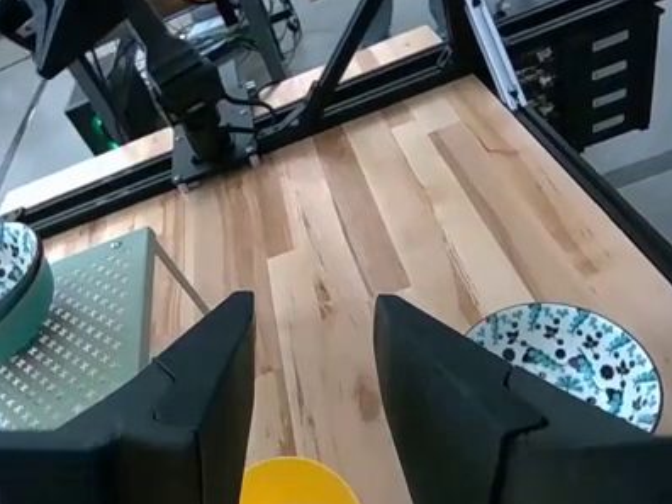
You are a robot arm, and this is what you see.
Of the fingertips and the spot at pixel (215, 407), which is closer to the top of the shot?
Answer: The fingertips are nearer the top of the shot than the spot at pixel (215, 407).
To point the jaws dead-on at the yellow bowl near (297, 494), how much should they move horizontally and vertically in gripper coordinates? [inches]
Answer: You'd move 0.3 inches right and 10.4 inches down.
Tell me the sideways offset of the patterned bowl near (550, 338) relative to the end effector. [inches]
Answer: 7.6 inches right, approximately.
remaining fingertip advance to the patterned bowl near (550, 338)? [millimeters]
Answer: Still 257 millimeters.
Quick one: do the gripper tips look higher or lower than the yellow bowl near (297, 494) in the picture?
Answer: The gripper tips are higher in the picture.
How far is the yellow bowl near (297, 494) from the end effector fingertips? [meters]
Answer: Around 0.341 meters to the yellow bowl near (297, 494).
